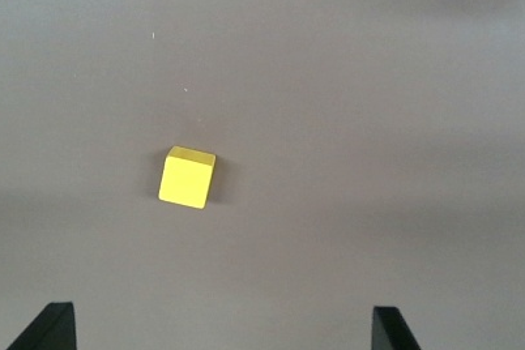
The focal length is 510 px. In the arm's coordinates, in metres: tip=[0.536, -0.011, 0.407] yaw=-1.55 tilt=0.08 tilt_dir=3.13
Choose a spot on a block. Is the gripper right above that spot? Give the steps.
Block: pixel (187, 171)
Spot straight below the gripper: (249, 117)
Gap right in the image: about -0.065 m
Gap up in the image: about -0.050 m
Image right, in the arm's axes = (cos(yaw), sin(yaw)) = (cos(-1.55), sin(-1.55)) = (0.021, -1.000)
Image up, in the arm's axes = (-sin(yaw), cos(yaw)) = (1.000, 0.021)
Move = gap right * image right + gap up * image up = -0.065 * (0.021, -1.000) + (-0.050) * (1.000, 0.021) = (-0.051, 0.064) m
Target = tip + move = (0.536, -0.011) + (-0.051, 0.064) = (0.485, 0.053) m
Length of the move = sqrt((-0.051)^2 + 0.064^2) = 0.082 m
Lined up (within 0.02 m)? 0.082 >= 0.02, so no
